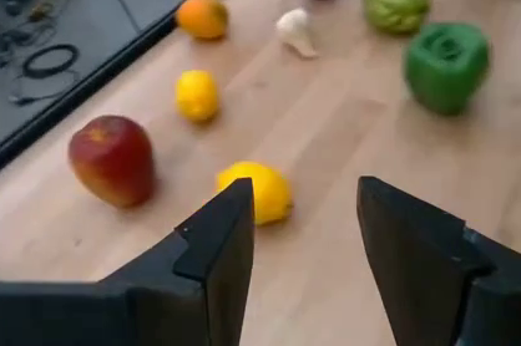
To grasp the pepper seen at (445, 64), what opening width is needed, in m? Round it. Leave out the unit. 0.08
How far away from the viewer does the pepper seen at (445, 64) sit, in m? Round it. Leave out the unit. 0.38
Compute the depth of the garlic in camera coordinates. Give it in m. Round it. Leave out the unit. 0.51
